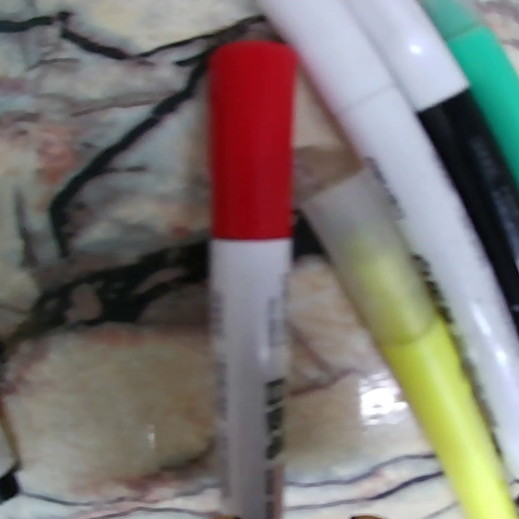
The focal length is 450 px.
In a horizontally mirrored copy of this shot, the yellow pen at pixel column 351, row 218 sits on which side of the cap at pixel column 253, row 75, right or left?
left
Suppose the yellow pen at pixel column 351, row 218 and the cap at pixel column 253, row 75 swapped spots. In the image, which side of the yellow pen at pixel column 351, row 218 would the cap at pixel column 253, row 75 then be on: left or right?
right
